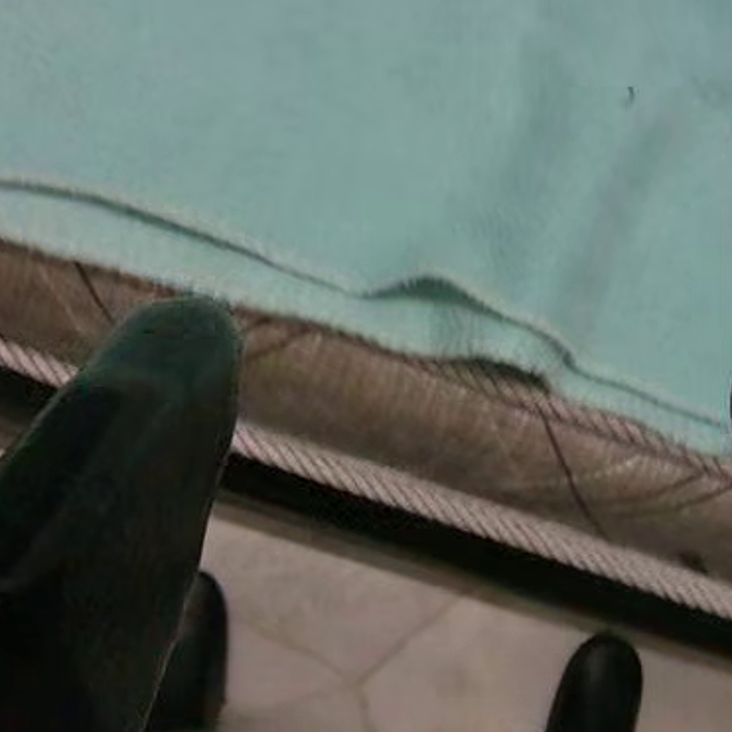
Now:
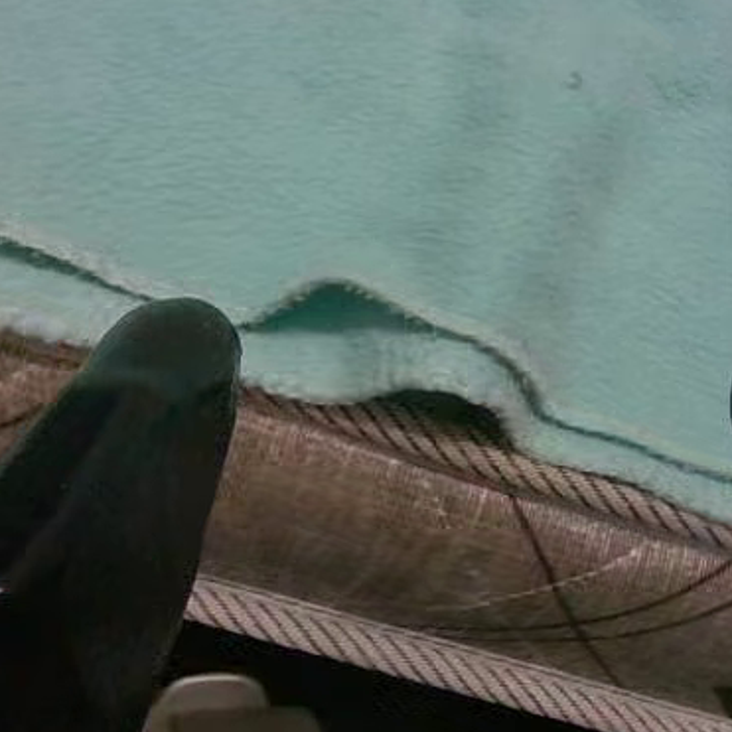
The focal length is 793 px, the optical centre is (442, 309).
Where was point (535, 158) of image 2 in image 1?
[588, 160]
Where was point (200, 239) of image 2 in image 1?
[334, 230]
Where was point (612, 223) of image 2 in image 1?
[643, 217]
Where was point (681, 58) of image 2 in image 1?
[723, 60]
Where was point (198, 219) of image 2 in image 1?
[333, 215]
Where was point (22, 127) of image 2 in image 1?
[206, 139]
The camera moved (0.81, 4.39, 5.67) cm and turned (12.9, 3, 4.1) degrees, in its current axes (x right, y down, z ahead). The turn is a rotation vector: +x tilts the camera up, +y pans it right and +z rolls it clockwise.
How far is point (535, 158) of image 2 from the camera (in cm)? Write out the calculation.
In image 1: (588, 160)
Lens distortion: small
Without the rotation = (588, 160) rotated by (-12.9, -3, -4.1) degrees = (539, 332)
Parallax in y = 332 − 158 = 174 px
Pixels from centre = 332 − 309 = 23 px
Depth = (focal length × move down − pixels from centre × move ahead) ÷ parallax = (793 × 4.39 − 23 × 5.67) ÷ 174 = (3481.27 − 130.41) ÷ 174 = 3350.86 ÷ 174 = 19.3 cm
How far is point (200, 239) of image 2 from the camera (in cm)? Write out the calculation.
In image 1: (334, 230)
Lens distortion: small
Without the rotation = (334, 230) rotated by (-12.9, -3, -4.1) degrees = (292, 419)
Parallax in y = 419 − 239 = 180 px
Pixels from centre = 419 − 309 = 110 px
Depth = (focal length × move down − pixels from centre × move ahead) ÷ parallax = (793 × 4.39 − 110 × 5.67) ÷ 180 = (3481.27 − 623.7) ÷ 180 = 2857.57 ÷ 180 = 15.9 cm
